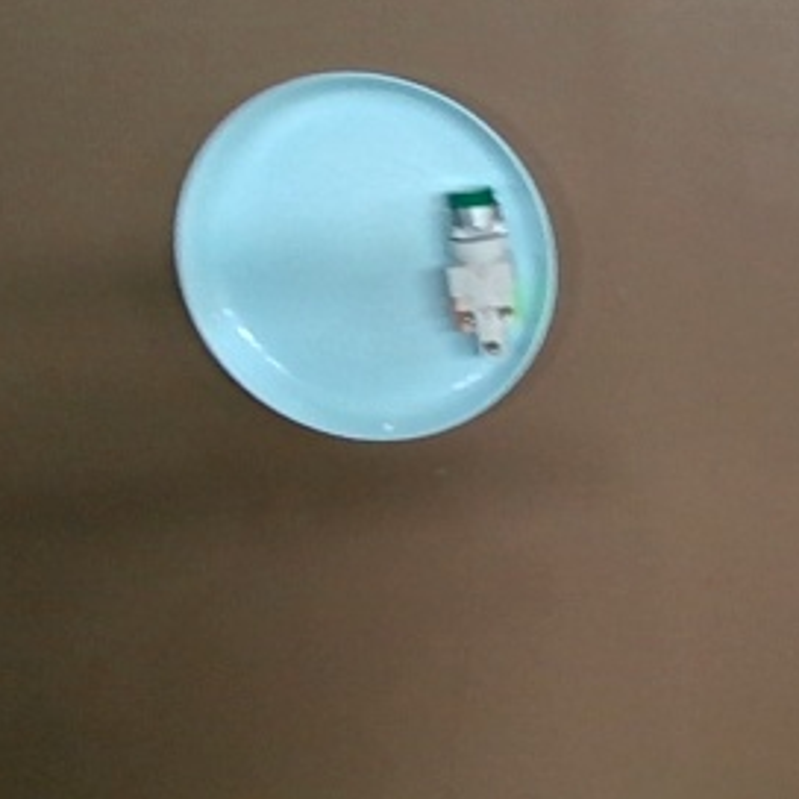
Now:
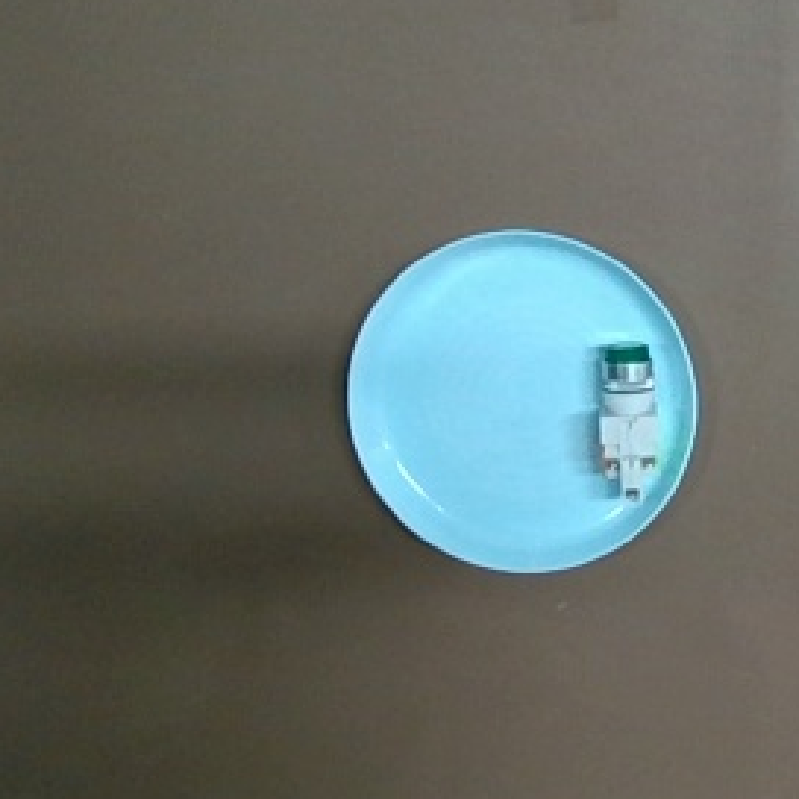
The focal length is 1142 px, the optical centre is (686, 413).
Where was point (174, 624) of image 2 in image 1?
[40, 526]
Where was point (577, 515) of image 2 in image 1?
[441, 375]
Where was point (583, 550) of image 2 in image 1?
[452, 412]
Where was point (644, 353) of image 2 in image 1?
[489, 196]
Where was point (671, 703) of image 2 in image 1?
[566, 560]
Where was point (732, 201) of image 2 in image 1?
[568, 20]
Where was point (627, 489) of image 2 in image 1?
[485, 342]
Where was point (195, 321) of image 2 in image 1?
[4, 204]
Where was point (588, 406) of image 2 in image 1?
[439, 258]
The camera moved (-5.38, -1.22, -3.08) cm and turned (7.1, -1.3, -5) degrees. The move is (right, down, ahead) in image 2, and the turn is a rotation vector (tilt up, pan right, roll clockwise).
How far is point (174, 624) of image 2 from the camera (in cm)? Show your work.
Match in image 1: (40, 526)
Lens distortion: small
Corrected for the turn = (40, 526) rotated by (-7.1, 1.3, 5) degrees = (50, 612)
Disparity in x = 50 - 174 = -124 px
Pixels from centre = 50 - 686 = -636 px
Depth = (focal length · move right - pixels from centre · move ahead) / disparity = (1142 · (-5.38) - (-636) · (-3.08)) / (-124) = (-6143.96 - 1958.88) / (-124) = -8102.84 / (-124) = 65.3 cm
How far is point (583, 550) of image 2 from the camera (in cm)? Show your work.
Match in image 1: (452, 412)
Lens distortion: small
Corrected for the turn = (452, 412) rotated by (-7.1, 1.3, 5) degrees = (472, 534)
Disparity in x = 472 - 583 = -111 px
Pixels from centre = 472 - 686 = -214 px
Depth = (focal length · move right - pixels from centre · move ahead) / disparity = (1142 · (-5.38) - (-214) · (-3.08)) / (-111) = (-6143.96 - 659.12) / (-111) = -6803.08 / (-111) = 61.3 cm
